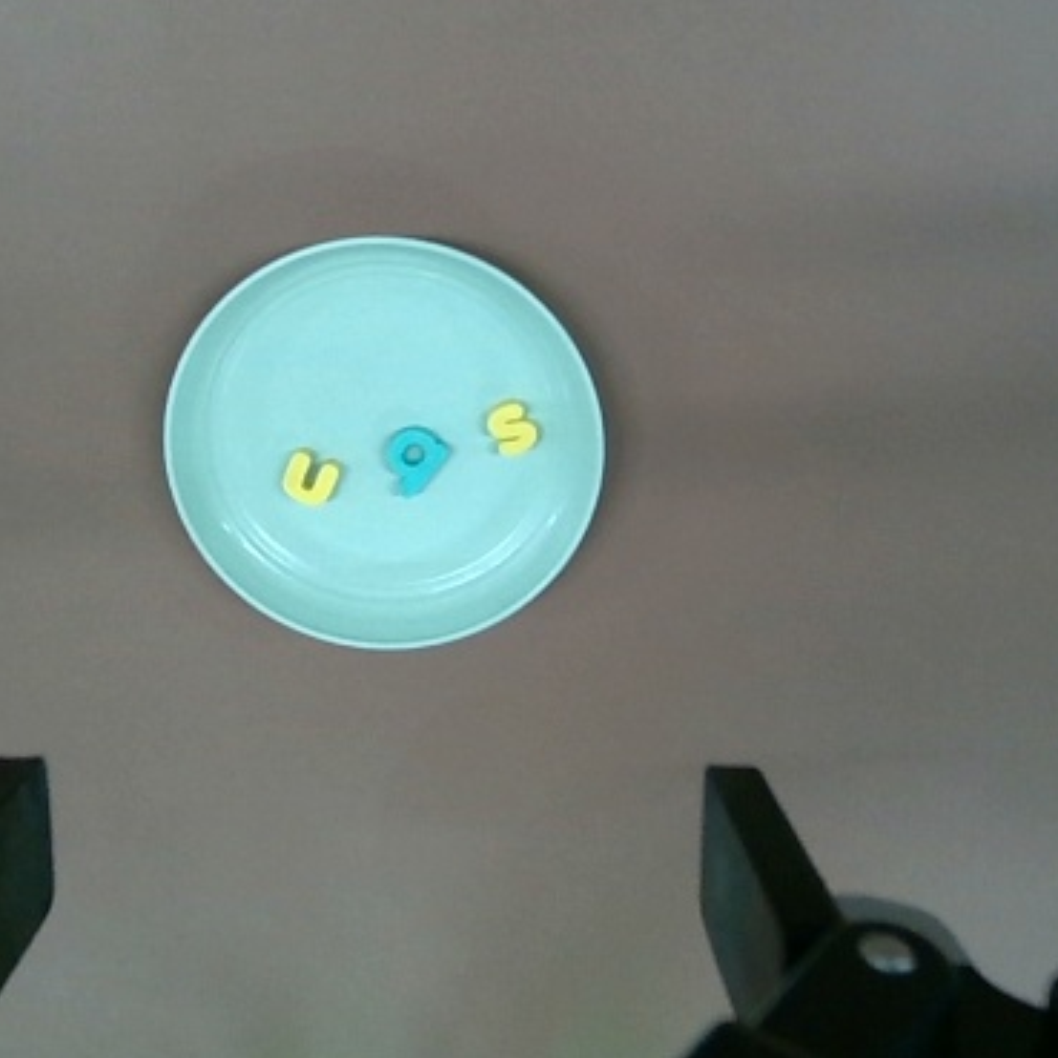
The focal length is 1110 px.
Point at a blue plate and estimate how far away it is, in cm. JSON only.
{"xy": [385, 431], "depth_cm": 52.2}
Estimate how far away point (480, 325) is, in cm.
50.3
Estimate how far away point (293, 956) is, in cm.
61.9
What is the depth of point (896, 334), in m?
0.508
